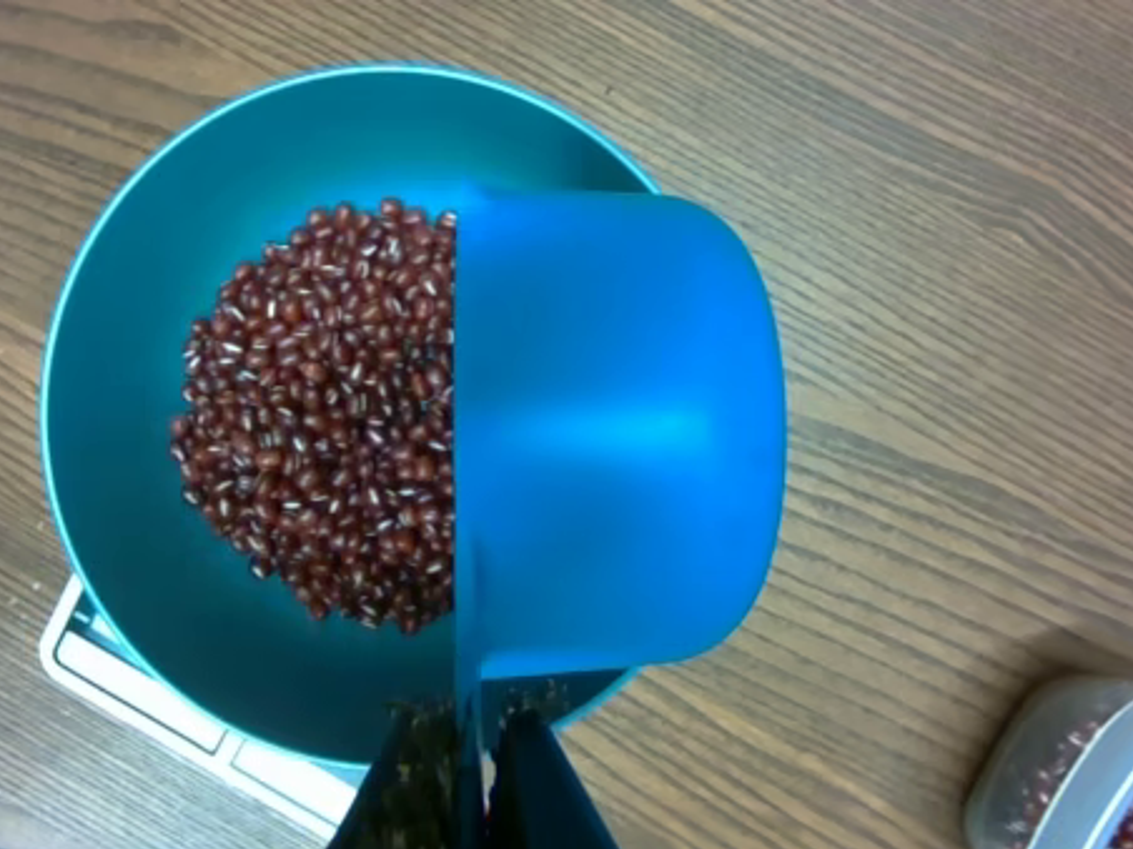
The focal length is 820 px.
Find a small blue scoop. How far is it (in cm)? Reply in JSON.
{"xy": [620, 389], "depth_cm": 8.7}
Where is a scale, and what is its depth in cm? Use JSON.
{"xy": [309, 790], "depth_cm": 28.3}
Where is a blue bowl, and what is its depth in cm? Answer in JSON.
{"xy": [364, 133], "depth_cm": 21.1}
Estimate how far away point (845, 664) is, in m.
0.293
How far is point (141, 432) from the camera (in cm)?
22.5
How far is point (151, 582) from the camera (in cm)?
21.4
